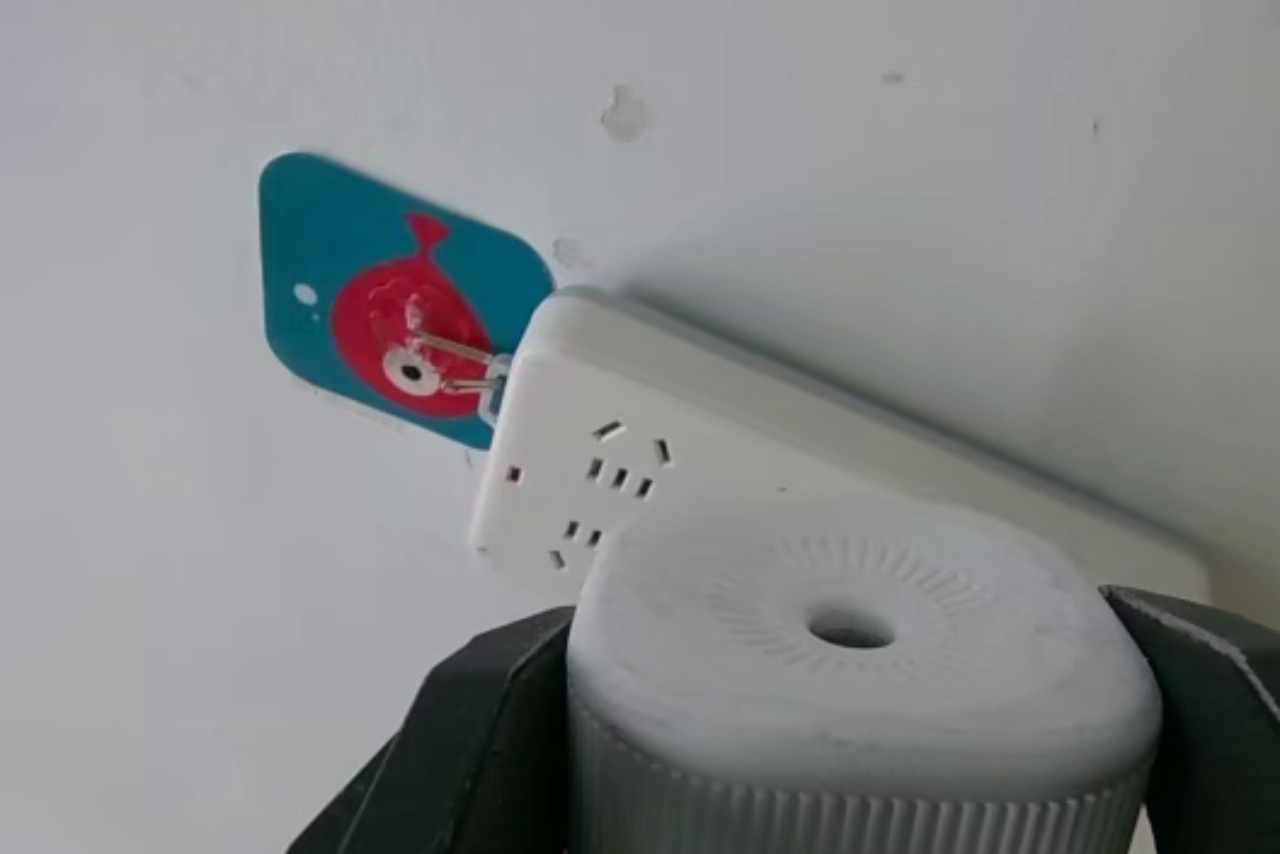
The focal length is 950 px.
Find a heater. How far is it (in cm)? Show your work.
Position in the image: (849, 680)
Opposite edges: (570, 803), (1140, 803)
Apparent size = 1140 − 570 = 570 px
Real size ≈ 4.9 cm
Distance = focal length × real size ÷ apparent size = 950 × 4.9 ÷ 570 = 8.2 cm
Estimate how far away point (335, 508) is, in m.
0.304
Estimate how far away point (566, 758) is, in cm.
8.9
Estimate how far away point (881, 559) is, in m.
0.108
